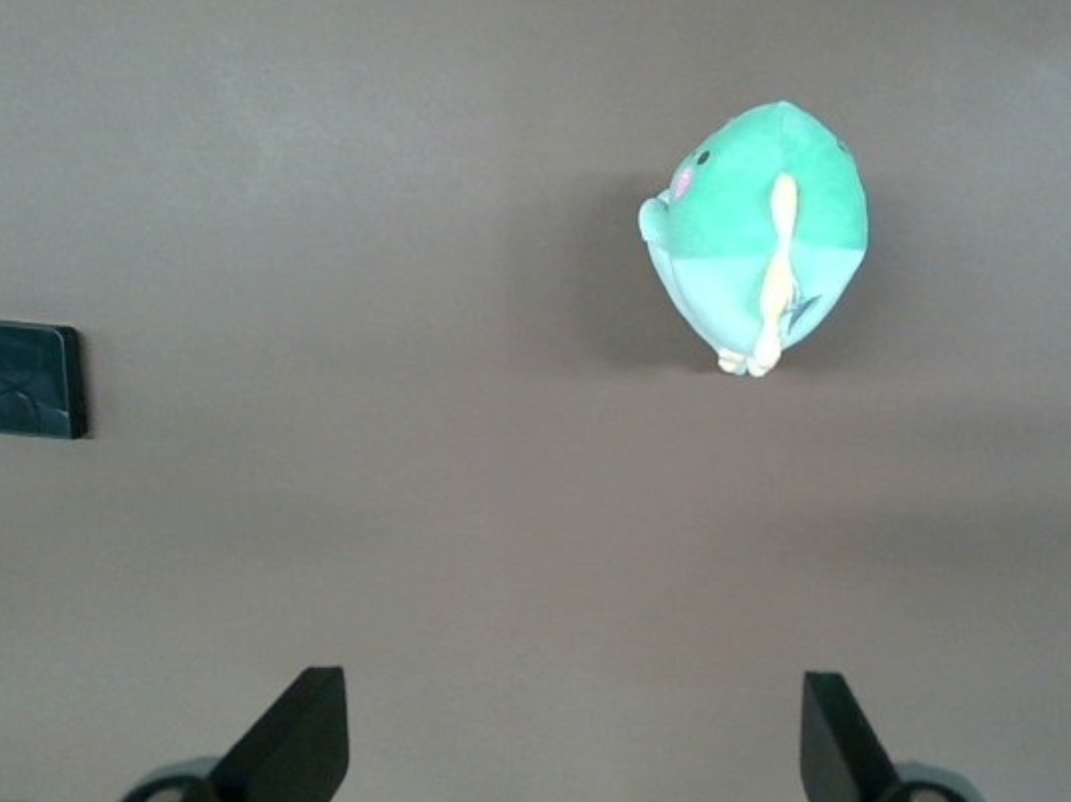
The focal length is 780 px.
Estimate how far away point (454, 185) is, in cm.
54.2
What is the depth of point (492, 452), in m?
0.583
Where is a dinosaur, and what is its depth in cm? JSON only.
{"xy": [767, 229], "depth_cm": 36.7}
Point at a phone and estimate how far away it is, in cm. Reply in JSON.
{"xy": [31, 377], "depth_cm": 56.7}
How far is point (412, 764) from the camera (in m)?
0.644
